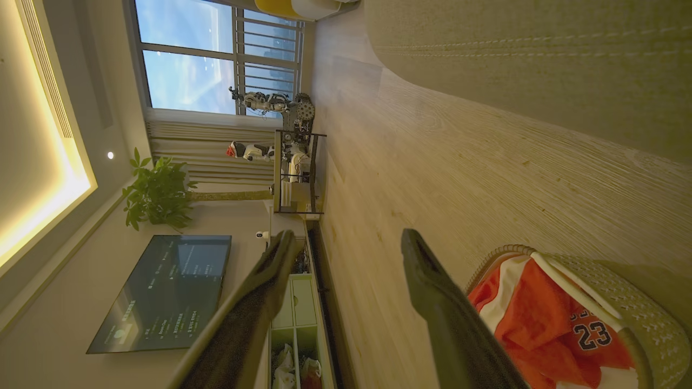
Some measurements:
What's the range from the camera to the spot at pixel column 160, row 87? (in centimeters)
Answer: 334.0 centimeters
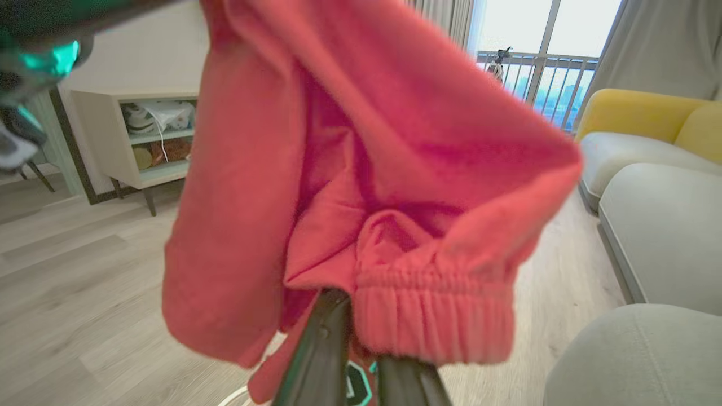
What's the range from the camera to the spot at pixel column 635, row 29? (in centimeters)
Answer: 241.8 centimeters
